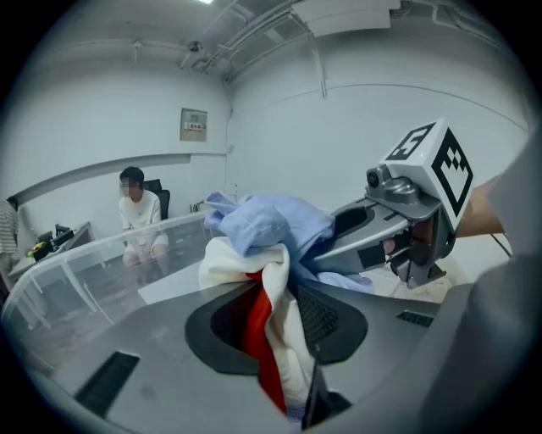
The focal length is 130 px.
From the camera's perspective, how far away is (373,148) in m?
0.959

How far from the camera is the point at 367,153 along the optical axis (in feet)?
3.305

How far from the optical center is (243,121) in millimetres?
1837

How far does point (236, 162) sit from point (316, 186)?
150.1cm

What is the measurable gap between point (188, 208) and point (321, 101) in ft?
8.266

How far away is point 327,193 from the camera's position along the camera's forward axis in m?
1.381

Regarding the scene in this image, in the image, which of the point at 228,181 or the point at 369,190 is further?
the point at 228,181

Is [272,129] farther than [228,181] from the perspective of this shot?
No

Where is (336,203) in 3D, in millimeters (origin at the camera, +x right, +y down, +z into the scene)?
(697, -148, 1342)

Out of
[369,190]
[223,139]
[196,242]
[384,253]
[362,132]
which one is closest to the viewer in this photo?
[384,253]

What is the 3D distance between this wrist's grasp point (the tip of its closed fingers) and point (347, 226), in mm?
99

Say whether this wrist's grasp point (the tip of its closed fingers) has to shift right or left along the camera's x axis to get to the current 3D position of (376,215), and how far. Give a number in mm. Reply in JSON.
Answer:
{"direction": "right", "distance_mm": 87}

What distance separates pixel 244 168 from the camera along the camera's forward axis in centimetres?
207.3

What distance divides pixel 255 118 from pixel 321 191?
1510mm

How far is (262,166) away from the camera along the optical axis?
6.048 feet

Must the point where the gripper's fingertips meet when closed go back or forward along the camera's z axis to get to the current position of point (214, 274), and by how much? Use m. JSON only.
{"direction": "back", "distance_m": 0.019}

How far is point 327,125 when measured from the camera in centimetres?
115.4

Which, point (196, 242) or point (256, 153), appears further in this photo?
point (256, 153)

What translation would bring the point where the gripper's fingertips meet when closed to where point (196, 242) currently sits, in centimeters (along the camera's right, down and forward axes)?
(-16.5, -0.3, 12.4)

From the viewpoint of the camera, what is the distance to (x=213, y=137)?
1.938 metres

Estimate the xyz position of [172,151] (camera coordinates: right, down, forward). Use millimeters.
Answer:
(-1532, -996, 1514)

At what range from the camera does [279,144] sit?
62.02 inches

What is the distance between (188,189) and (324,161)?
2.121 m

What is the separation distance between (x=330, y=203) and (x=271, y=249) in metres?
1.453

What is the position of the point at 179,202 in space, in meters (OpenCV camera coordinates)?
(-1.600, -0.254, 1.876)

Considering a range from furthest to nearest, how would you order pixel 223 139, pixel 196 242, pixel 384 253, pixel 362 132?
1. pixel 223 139
2. pixel 362 132
3. pixel 196 242
4. pixel 384 253

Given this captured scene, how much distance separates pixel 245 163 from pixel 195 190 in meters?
0.996
